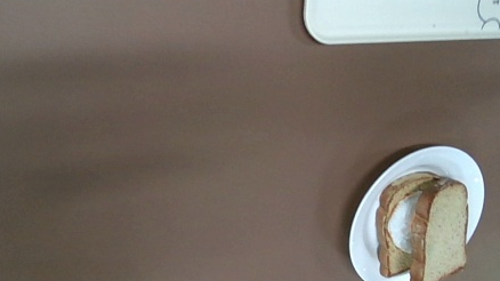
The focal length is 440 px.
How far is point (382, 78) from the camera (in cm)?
54.0
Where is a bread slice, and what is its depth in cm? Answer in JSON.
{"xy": [442, 210], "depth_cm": 57.3}
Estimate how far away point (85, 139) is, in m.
0.449
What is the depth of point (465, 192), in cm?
59.5
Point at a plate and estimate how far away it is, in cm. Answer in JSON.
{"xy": [452, 162], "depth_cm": 59.4}
